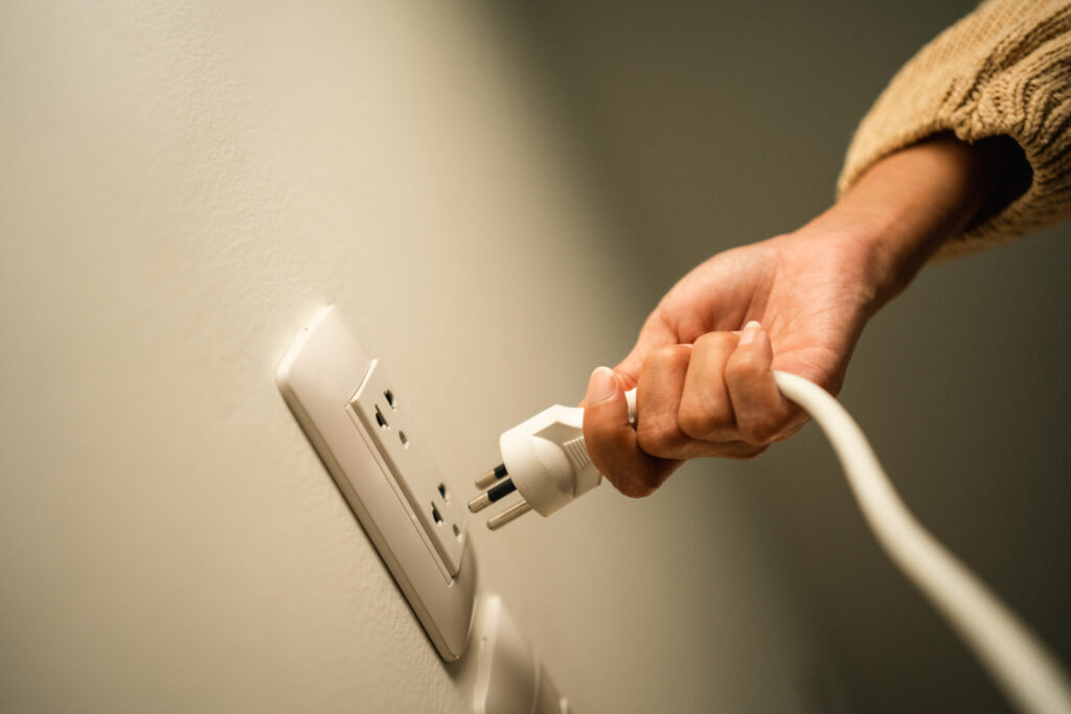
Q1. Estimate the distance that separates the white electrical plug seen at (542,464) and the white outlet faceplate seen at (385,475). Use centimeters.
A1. around 4.7 centimeters

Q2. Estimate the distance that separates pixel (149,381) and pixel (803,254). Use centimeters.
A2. around 24.7 centimeters

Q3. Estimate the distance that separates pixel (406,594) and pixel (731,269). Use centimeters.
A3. around 19.0 centimeters

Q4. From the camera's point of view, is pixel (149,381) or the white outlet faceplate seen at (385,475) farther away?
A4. the white outlet faceplate seen at (385,475)

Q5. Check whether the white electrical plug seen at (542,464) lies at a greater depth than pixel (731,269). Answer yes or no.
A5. no

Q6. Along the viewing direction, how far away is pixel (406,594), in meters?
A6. around 0.238 meters

